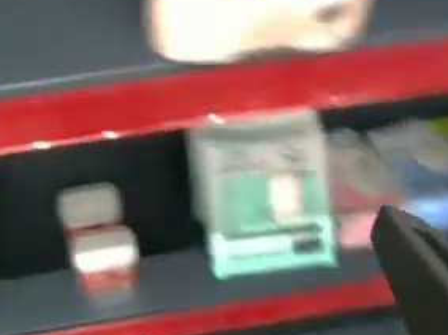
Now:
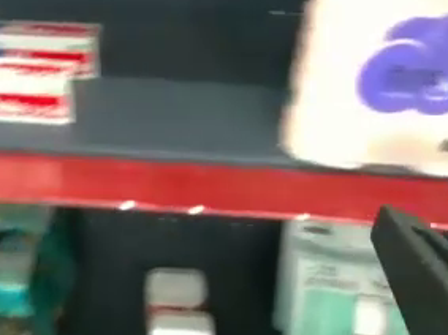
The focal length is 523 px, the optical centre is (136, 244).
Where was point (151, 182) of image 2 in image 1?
[26, 120]
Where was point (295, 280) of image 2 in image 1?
[206, 171]
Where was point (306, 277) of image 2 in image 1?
[216, 166]
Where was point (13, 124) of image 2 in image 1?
out of view
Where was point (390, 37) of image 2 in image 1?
out of view
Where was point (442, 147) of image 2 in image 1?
[319, 18]
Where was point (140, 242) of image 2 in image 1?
[42, 166]
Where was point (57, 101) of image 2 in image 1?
out of view
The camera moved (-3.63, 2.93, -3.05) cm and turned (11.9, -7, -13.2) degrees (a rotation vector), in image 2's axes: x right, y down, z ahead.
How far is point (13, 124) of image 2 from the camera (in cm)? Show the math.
Same point in image 1: out of view, so can't triangulate
Depth by eye ≈ 45.1 cm
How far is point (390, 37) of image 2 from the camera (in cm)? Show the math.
Same point in image 1: out of view, so can't triangulate
Depth by eye ≈ 35.0 cm
